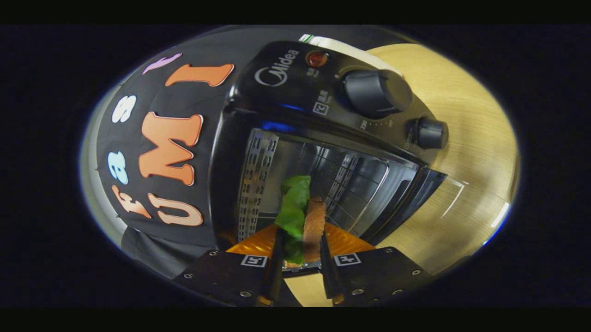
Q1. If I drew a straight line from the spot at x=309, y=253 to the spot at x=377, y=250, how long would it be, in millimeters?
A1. approx. 58 millimeters

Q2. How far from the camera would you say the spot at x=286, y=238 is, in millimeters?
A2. approx. 112 millimeters

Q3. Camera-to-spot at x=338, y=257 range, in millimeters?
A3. approx. 71 millimeters

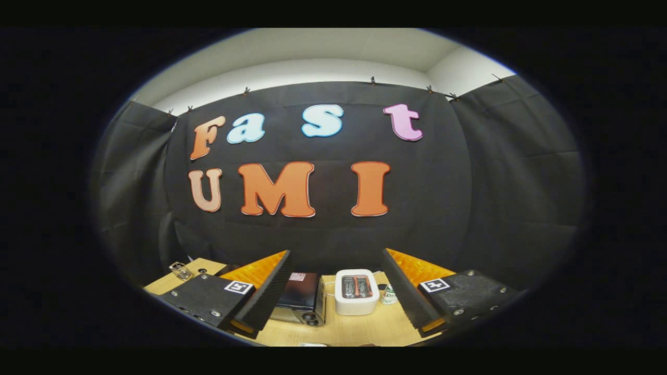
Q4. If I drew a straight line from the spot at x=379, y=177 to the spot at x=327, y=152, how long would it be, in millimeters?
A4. approx. 255 millimeters

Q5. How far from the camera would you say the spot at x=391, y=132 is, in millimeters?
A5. approx. 714 millimeters

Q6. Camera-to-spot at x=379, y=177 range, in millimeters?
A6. approx. 710 millimeters

